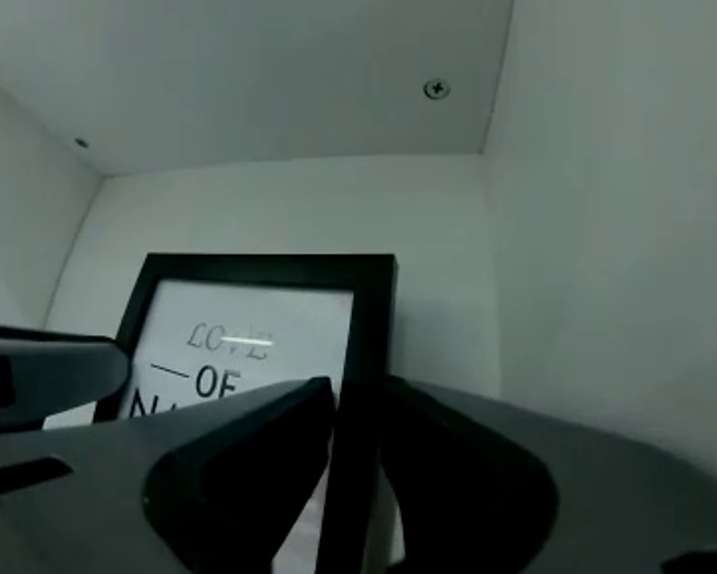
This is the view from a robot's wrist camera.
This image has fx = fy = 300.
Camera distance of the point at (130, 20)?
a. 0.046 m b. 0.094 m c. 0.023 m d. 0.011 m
b.

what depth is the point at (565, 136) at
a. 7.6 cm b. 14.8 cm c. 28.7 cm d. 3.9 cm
a.

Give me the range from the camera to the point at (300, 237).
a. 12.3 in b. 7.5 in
b.

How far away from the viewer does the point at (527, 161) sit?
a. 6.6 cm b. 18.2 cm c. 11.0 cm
c.

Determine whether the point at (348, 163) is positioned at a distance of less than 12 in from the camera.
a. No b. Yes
b.

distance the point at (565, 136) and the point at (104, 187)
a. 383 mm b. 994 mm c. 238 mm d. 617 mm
a.

